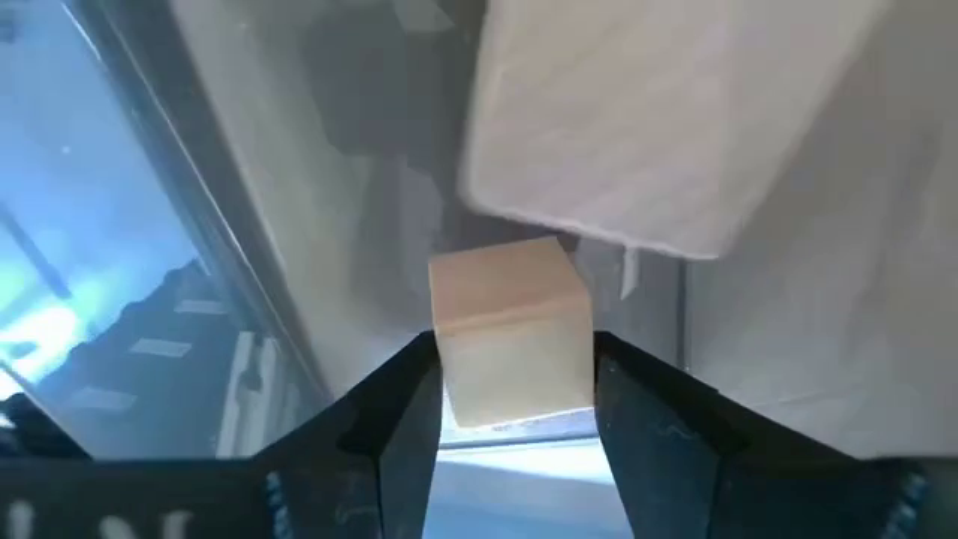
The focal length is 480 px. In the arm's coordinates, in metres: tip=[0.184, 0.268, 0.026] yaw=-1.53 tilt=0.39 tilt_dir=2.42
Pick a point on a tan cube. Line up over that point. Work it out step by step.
Tan cube: at (506, 333)
Spot straight below the gripper: (523, 347)
Offset right in the image ≈ -0.002 m
Offset up in the image ≈ 0.015 m
Image right, in the arm's axes = (cos(yaw), sin(yaw)) = (cos(-1.53), sin(-1.53)) = (0.041, -0.999)
Image up, in the arm's axes = (-sin(yaw), cos(yaw)) = (0.999, 0.041)
Move = offset right × image right + offset up × image up = -0.002 × (0.041, -0.999) + 0.015 × (0.999, 0.041) = (0.015, 0.003) m
Target = tip + move = (0.184, 0.268) + (0.015, 0.003) = (0.199, 0.271) m
Length of the move = √(0.015² + 0.003²) = 0.015 m
Already lined up (within 0.02 m)? 0.015 < 0.02, so yes
